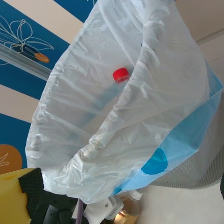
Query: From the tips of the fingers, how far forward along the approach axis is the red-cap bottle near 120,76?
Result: 0.288 m
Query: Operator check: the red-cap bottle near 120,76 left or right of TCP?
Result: Left
